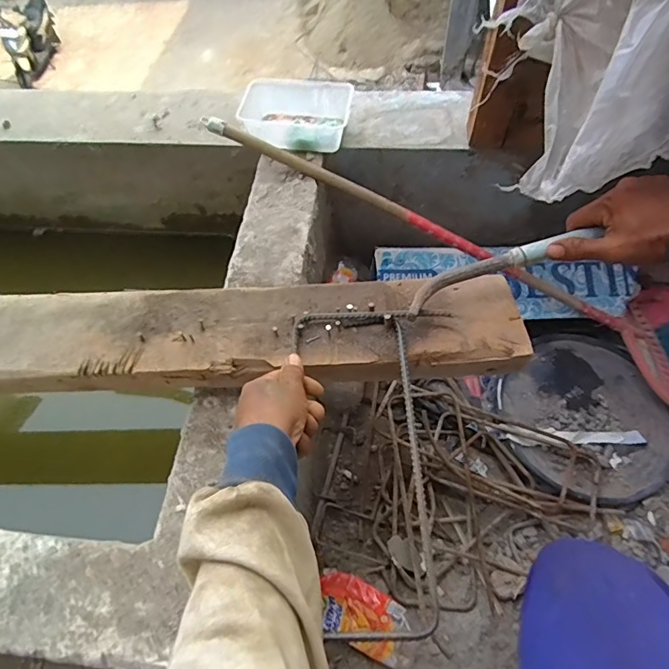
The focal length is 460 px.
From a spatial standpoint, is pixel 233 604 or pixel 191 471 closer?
pixel 233 604

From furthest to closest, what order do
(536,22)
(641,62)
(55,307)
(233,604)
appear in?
(55,307), (536,22), (641,62), (233,604)

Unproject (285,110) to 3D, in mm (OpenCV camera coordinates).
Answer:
(-82, -373, 768)

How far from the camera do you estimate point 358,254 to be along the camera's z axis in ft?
3.001

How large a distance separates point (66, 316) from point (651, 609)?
26.72 inches

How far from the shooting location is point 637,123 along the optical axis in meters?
0.406

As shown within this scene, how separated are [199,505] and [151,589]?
20.5 cm

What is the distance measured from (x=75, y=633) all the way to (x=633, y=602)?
20.50 inches

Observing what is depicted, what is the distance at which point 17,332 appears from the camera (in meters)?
0.533

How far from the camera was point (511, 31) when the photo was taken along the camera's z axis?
1.636ft

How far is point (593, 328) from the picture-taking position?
0.831m

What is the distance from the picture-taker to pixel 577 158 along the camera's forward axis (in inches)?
16.70

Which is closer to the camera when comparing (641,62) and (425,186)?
(641,62)

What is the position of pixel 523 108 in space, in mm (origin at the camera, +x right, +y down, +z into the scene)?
(266, -318, 648)

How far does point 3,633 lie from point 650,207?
2.367 ft

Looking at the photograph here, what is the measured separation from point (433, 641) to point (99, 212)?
94.8 centimetres

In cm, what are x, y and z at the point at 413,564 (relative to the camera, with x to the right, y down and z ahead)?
(11.2, 32.5, 65.3)

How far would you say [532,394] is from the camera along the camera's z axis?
80.1 cm

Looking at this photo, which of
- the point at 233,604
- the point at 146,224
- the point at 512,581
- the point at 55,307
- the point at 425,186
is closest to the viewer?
the point at 233,604

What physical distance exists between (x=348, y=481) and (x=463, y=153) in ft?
1.828

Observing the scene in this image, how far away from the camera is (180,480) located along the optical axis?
491 mm

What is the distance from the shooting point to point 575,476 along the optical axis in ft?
2.378
